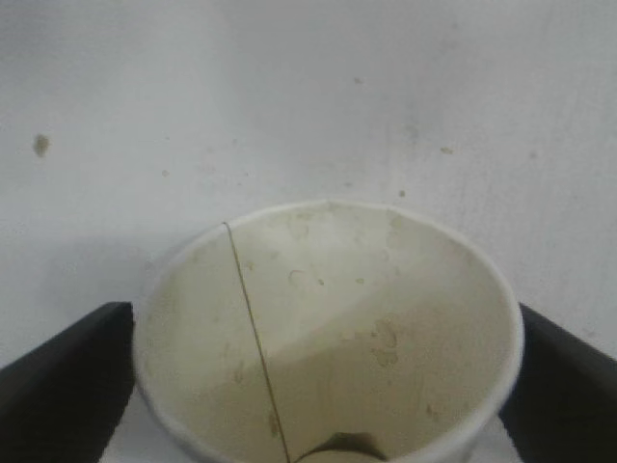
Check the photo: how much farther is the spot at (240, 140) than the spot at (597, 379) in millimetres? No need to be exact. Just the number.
70

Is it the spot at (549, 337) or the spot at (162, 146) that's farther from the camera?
spot at (162, 146)

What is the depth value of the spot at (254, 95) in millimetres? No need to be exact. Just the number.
149

